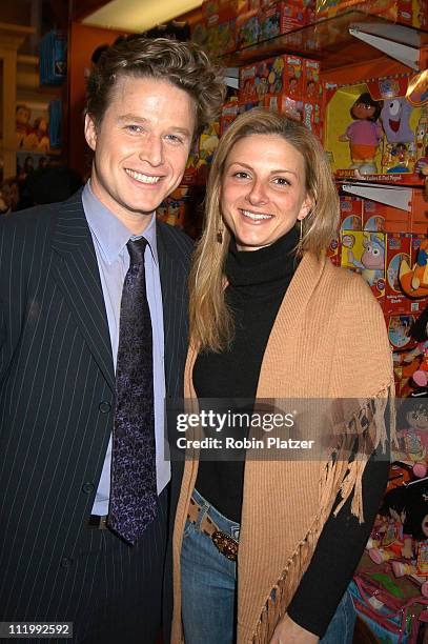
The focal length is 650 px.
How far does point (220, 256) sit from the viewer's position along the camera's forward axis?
1.79 metres

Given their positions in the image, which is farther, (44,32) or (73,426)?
(44,32)

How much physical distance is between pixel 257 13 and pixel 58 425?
6.05ft

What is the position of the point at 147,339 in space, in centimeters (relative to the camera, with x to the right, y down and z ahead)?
(-16, 4, 154)

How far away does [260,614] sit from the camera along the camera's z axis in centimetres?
153

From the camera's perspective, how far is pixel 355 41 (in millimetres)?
2314

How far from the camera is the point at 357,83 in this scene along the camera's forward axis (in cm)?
251

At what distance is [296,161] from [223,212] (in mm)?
231

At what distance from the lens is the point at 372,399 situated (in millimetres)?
1454

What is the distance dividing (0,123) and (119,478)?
227 inches

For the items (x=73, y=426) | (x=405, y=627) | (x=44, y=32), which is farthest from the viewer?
(x=44, y=32)

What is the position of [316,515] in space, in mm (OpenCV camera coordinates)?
(234, 443, 1490)

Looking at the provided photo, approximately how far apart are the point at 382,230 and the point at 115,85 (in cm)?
126

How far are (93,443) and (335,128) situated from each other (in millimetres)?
1686

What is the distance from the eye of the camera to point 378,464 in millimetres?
1460

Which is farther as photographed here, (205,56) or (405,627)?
(405,627)

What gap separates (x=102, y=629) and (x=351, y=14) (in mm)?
2005

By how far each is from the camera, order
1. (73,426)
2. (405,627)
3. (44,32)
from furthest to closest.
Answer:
(44,32)
(405,627)
(73,426)

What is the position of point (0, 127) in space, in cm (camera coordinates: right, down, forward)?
(-211, -192, 641)

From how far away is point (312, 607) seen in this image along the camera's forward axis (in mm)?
1434

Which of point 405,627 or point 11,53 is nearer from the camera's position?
point 405,627

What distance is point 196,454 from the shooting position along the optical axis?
65.5 inches

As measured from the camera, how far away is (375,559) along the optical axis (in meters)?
2.38
